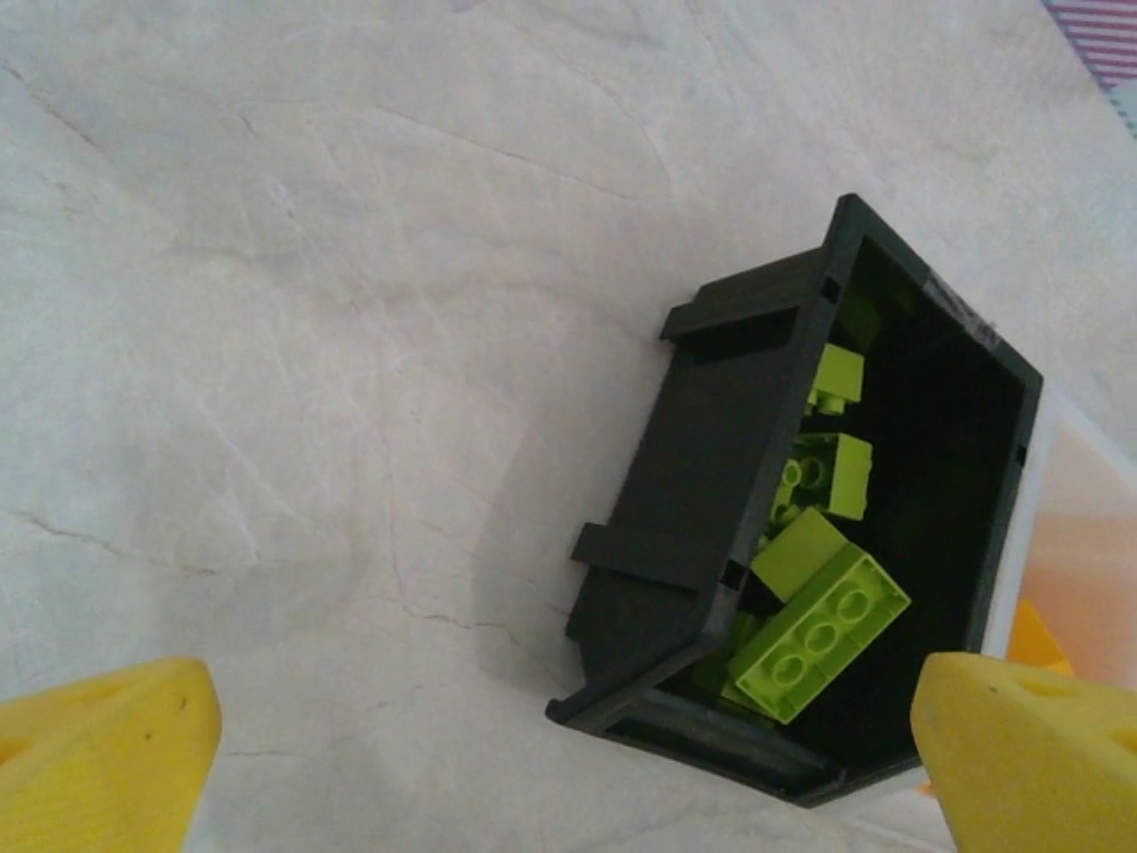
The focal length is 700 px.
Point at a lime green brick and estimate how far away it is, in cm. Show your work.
Pixel: (842, 608)
Endpoints: (751, 699), (882, 569)
Span in pixels = sqrt((882 - 751)^2 + (699 - 569)^2) = 185 px
Physical span: about 6.5 cm
Distance from the camera = focal length * physical span / span in pixels = 700 * 6.5 / 185 = 24.6 cm
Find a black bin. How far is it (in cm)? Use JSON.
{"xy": [946, 413], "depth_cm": 27.6}
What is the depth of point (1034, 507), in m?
0.254
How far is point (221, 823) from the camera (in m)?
0.191
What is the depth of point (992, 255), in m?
0.389
